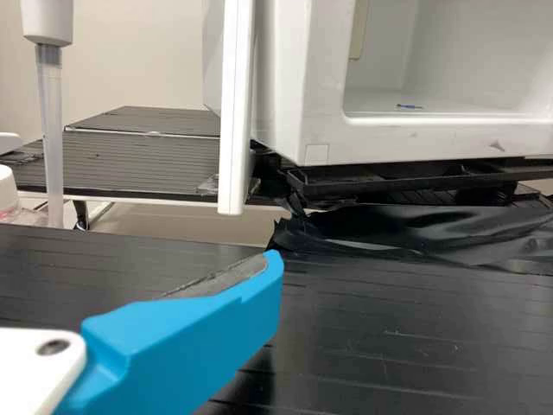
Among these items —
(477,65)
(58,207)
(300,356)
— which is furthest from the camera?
(477,65)

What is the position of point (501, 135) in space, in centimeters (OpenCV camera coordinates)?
(19.5, -6.2, 33.9)

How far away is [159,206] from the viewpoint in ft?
1.17

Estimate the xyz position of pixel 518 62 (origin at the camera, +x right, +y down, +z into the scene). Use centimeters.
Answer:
(26.0, -15.5, 41.9)

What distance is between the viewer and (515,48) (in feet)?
1.39

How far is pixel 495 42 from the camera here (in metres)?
0.45

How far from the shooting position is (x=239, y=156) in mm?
263

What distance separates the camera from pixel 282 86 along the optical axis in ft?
0.84

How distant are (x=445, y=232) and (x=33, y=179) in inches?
14.85

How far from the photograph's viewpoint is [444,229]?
340 mm

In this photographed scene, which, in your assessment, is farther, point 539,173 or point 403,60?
point 403,60

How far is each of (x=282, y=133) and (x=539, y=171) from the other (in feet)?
0.84

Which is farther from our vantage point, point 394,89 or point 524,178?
point 394,89

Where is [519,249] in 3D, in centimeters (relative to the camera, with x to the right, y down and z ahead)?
(19.6, 3.4, 31.5)

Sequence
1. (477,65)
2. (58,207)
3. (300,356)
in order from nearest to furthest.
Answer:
(300,356) < (58,207) < (477,65)

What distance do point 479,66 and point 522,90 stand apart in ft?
0.22

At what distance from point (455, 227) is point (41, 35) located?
0.35 meters

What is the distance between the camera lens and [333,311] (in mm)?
199

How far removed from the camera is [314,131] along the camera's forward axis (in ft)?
0.85

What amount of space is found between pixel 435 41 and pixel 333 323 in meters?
0.48

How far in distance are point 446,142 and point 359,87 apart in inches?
10.66

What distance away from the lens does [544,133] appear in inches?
14.05
